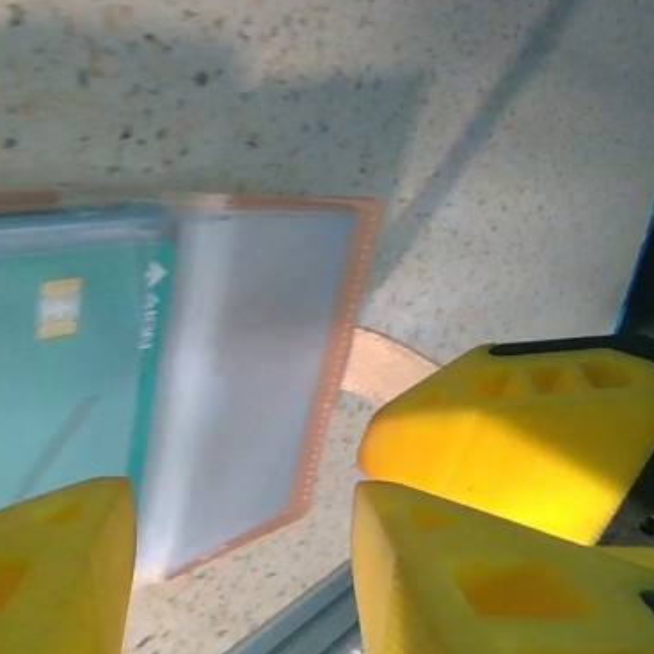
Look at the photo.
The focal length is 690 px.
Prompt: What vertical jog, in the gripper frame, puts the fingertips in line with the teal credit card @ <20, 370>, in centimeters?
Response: Move 0.2cm up.

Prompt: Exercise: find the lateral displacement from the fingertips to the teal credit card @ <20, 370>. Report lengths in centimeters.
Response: My estimate is 3.8cm left.

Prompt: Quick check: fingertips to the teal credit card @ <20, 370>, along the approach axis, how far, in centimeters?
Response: The teal credit card @ <20, 370>: 3.0cm.

